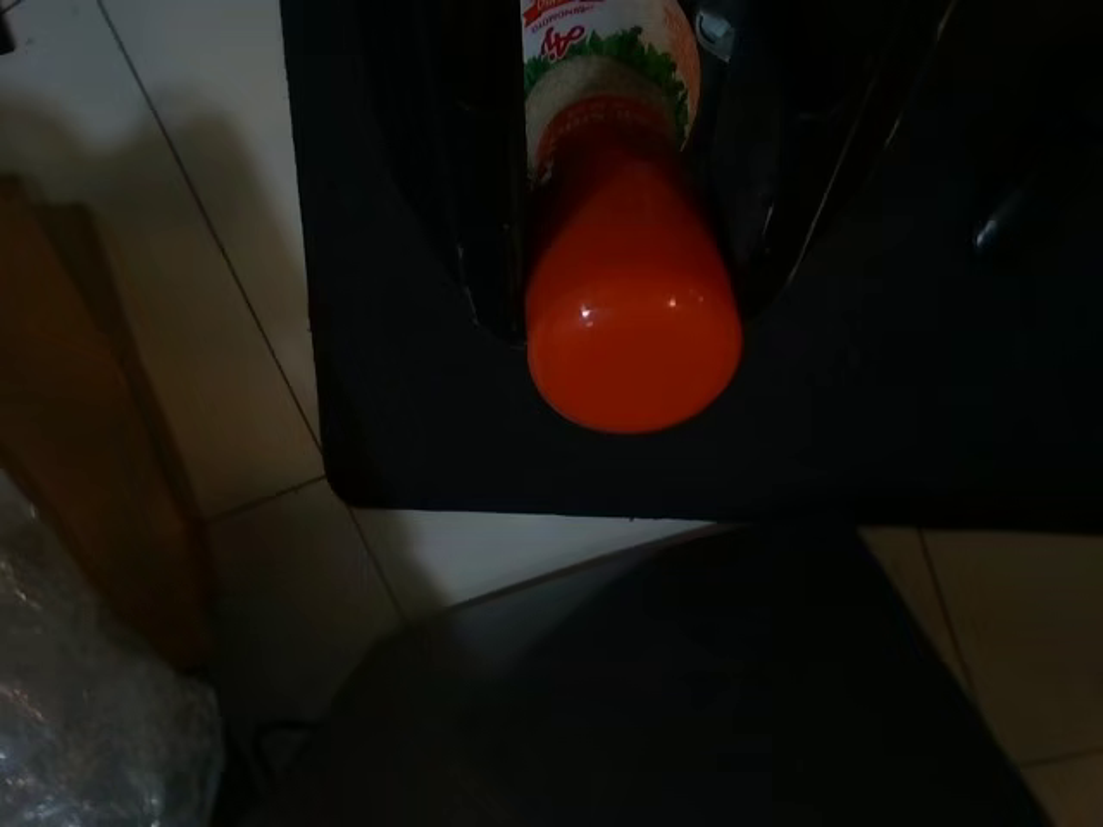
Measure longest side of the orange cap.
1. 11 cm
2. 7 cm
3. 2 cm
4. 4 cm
4.
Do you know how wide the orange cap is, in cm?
2 cm
